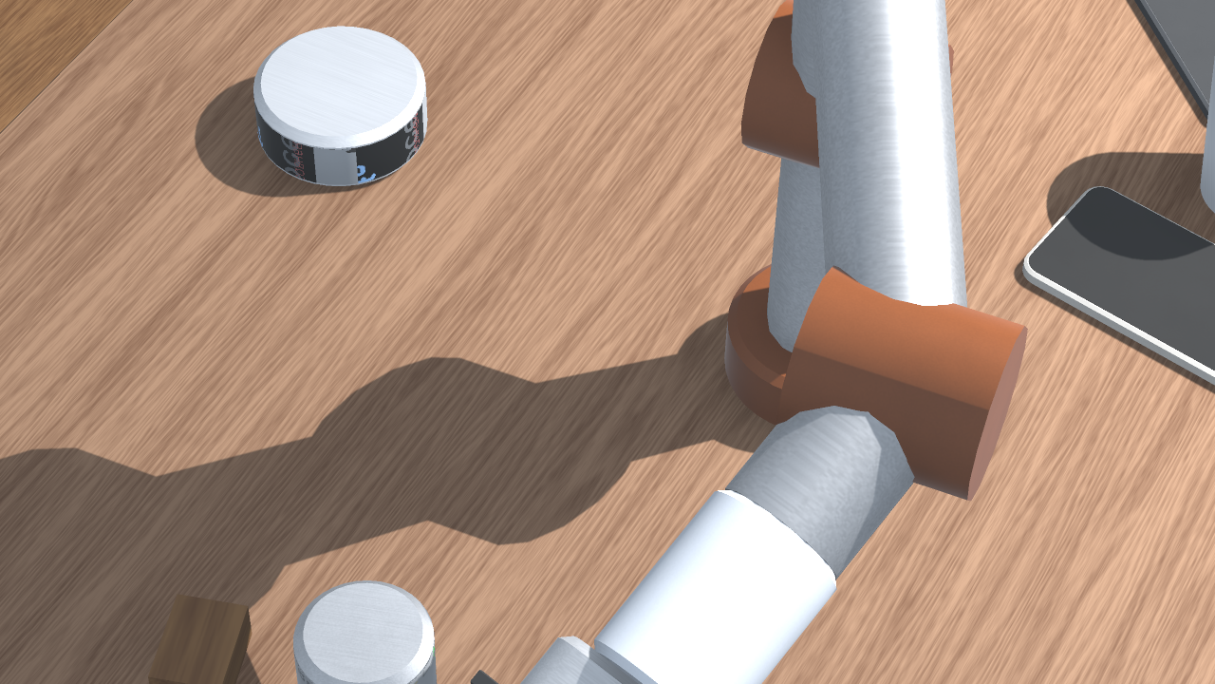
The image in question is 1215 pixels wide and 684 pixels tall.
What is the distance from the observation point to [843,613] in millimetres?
1215

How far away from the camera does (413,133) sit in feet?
4.50

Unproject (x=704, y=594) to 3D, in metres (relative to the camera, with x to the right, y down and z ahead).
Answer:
(0.033, 0.086, 0.944)

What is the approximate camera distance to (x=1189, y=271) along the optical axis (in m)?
1.34

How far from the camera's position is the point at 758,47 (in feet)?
4.73

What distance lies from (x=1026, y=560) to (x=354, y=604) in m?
0.34

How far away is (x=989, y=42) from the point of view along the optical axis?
4.747 feet

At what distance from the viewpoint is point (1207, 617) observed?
47.92 inches

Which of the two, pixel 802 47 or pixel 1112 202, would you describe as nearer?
pixel 802 47

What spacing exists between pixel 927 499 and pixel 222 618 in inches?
12.62

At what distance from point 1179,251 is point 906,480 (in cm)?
42.3

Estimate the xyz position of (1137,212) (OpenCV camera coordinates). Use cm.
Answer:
(26.0, -6.3, 136.0)

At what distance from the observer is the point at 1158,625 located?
47.79 inches

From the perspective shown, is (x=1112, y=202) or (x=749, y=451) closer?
(x=749, y=451)

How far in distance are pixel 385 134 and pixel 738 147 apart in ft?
0.59

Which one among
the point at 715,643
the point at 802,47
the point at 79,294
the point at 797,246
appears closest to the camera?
the point at 715,643

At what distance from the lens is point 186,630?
3.864ft
